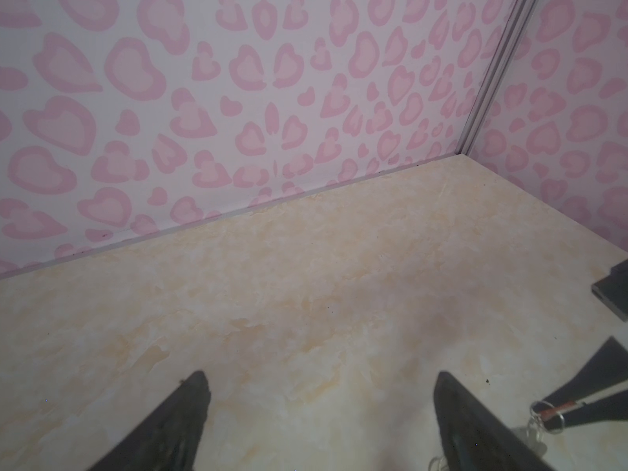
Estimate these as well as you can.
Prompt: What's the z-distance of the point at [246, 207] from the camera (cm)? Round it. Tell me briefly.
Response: Somewhere near 58 centimeters.

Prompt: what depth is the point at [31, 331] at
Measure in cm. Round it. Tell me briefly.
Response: Depth: 36 centimeters.

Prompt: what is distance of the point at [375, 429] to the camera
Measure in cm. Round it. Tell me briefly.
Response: Roughly 30 centimeters.

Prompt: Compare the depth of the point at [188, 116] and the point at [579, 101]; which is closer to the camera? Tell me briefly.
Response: Looks like the point at [188, 116].

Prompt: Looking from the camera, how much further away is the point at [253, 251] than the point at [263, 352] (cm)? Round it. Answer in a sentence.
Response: The point at [253, 251] is 12 centimeters farther back.

